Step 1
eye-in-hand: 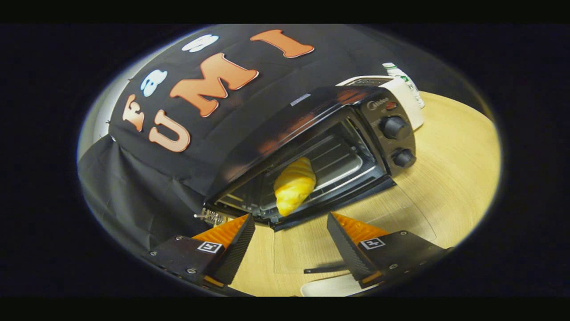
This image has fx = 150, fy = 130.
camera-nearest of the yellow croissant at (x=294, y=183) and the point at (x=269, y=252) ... the yellow croissant at (x=294, y=183)
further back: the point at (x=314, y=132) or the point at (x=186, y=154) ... the point at (x=186, y=154)
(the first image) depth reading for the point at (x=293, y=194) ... 9.3 inches
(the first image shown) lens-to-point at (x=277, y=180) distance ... 11.1 inches
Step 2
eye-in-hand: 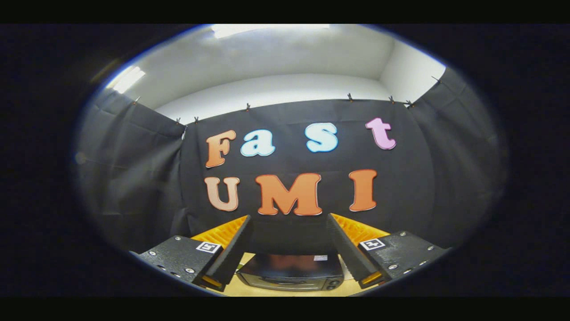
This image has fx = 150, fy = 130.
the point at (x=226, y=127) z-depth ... 43.0 inches
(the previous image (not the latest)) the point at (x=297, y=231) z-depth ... 12.5 inches
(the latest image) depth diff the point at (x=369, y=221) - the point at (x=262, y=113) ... -11.6 inches
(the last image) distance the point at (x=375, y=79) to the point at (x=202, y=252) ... 121.2 inches
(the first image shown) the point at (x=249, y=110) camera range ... 27.5 inches
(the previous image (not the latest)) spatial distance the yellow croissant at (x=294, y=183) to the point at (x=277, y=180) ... 1.8 inches
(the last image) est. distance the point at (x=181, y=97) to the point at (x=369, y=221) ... 138.7 inches
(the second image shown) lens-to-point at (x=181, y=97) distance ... 78.6 inches
